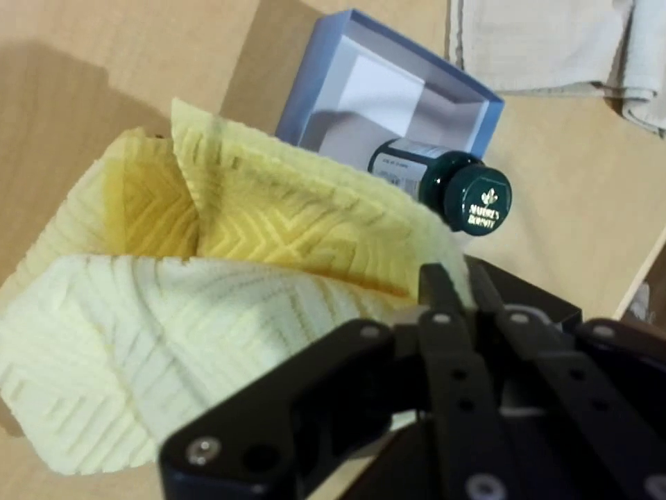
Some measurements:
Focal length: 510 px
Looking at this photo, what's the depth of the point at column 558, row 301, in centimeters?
35.0 cm
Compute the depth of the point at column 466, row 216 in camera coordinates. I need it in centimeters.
28.1 cm
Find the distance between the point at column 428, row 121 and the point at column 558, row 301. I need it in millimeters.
160 mm
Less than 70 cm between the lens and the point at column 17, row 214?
yes
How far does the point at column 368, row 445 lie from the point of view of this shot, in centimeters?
12.1 cm
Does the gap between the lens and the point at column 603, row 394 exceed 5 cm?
yes
